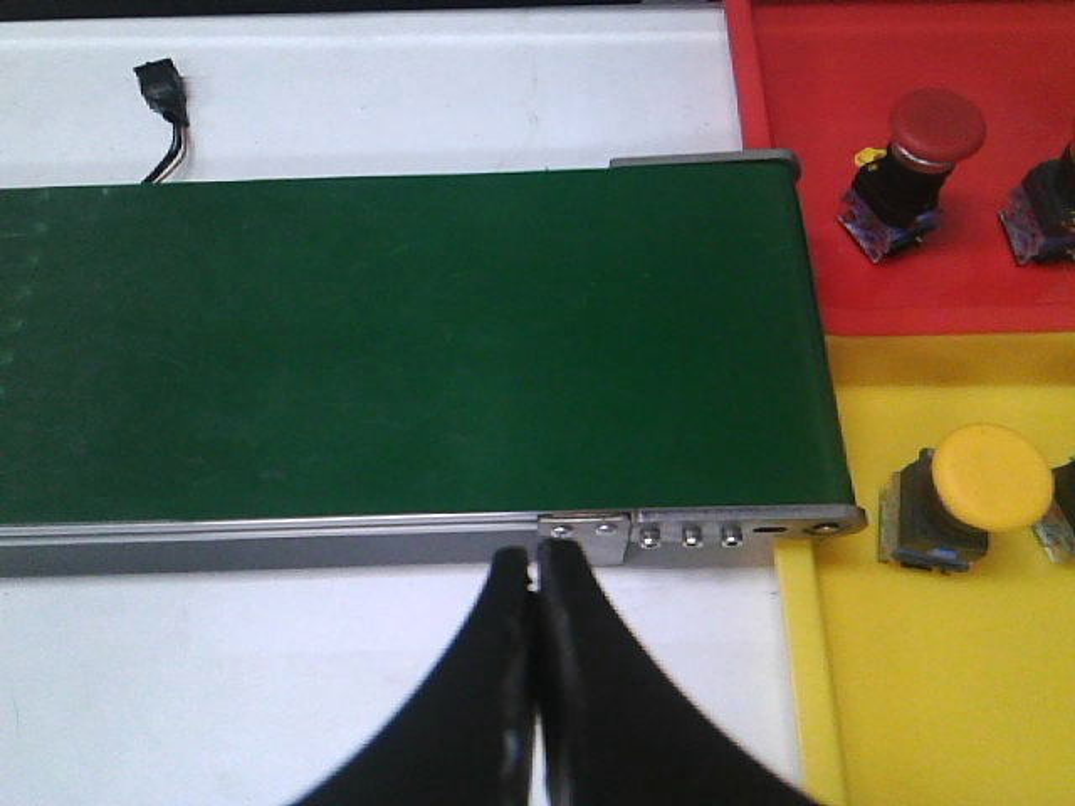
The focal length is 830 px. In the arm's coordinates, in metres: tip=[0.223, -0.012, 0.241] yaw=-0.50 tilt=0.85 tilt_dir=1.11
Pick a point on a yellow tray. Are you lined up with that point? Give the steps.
Yellow tray: at (934, 680)
Going straight down, the gripper lands at: (584, 746)
Gap right in the image: about 0.136 m
Gap up in the image: about 0.022 m
Image right, in the arm's axes = (cos(yaw), sin(yaw)) = (cos(-0.50), sin(-0.50)) = (0.878, -0.479)
Image up, in the arm's axes = (-sin(yaw), cos(yaw)) = (0.479, 0.878)
Move = gap right * image right + gap up * image up = 0.136 * (0.878, -0.479) + 0.022 * (0.479, 0.878) = (0.130, -0.046) m
Target = tip + move = (0.223, -0.012) + (0.130, -0.046) = (0.353, -0.058) m
Distance to move = sqrt(0.130^2 + (-0.046)^2) = 0.138 m
Lined up (within 0.02 m)? 0.138 >= 0.02, so no
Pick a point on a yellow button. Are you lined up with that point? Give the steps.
Yellow button: at (991, 477)
Going straight down, the gripper lands at: (584, 746)
Gap right in the image: about 0.141 m
Gap up in the image: about 0.075 m
Image right, in the arm's axes = (cos(yaw), sin(yaw)) = (cos(-0.50), sin(-0.50)) = (0.878, -0.479)
Image up, in the arm's axes = (-sin(yaw), cos(yaw)) = (0.479, 0.878)
Move = gap right * image right + gap up * image up = 0.141 * (0.878, -0.479) + 0.075 * (0.479, 0.878) = (0.160, -0.002) m
Target = tip + move = (0.223, -0.012) + (0.160, -0.002) = (0.383, -0.014) m
Distance to move = sqrt(0.160^2 + (-0.002)^2) = 0.160 m
Lined up (within 0.02 m)? 0.160 >= 0.02, so no
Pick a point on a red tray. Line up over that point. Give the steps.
Red tray: at (823, 68)
Going straight down, the gripper lands at: (584, 746)
Gap right in the image: about 0.147 m
Gap up in the image: about 0.339 m
Image right, in the arm's axes = (cos(yaw), sin(yaw)) = (cos(-0.50), sin(-0.50)) = (0.878, -0.479)
Image up, in the arm's axes = (-sin(yaw), cos(yaw)) = (0.479, 0.878)
Move = gap right * image right + gap up * image up = 0.147 * (0.878, -0.479) + 0.339 * (0.479, 0.878) = (0.291, 0.227) m
Target = tip + move = (0.223, -0.012) + (0.291, 0.227) = (0.514, 0.215) m
Distance to move = sqrt(0.291^2 + 0.227^2) = 0.369 m
Lined up before the move (within 0.02 m)? 0.369 >= 0.02, so no
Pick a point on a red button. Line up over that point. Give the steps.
Red button: at (938, 126)
Going straight down, the gripper lands at: (584, 746)
Gap right in the image: about 0.157 m
Gap up in the image: about 0.225 m
Image right, in the arm's axes = (cos(yaw), sin(yaw)) = (cos(-0.50), sin(-0.50)) = (0.878, -0.479)
Image up, in the arm's axes = (-sin(yaw), cos(yaw)) = (0.479, 0.878)
Move = gap right * image right + gap up * image up = 0.157 * (0.878, -0.479) + 0.225 * (0.479, 0.878) = (0.246, 0.122) m
Target = tip + move = (0.223, -0.012) + (0.246, 0.122) = (0.469, 0.110) m
Distance to move = sqrt(0.246^2 + 0.122^2) = 0.275 m
Lined up before the move (within 0.02 m)? 0.275 >= 0.02, so no
